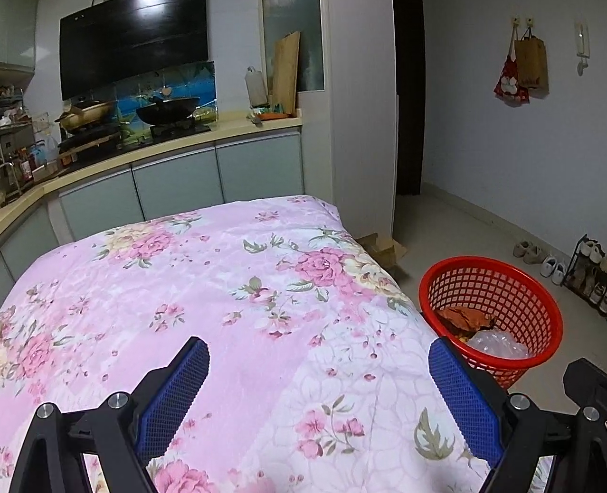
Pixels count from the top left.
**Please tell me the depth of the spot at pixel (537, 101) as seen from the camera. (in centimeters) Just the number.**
122.1

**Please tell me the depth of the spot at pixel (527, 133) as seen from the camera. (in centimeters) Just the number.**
138.1

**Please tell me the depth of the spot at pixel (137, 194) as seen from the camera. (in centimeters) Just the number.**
106.3

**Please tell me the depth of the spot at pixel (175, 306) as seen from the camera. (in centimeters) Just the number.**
32.1

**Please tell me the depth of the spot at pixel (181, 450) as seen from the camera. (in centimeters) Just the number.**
16.9

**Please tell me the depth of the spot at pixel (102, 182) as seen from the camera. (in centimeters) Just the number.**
97.1

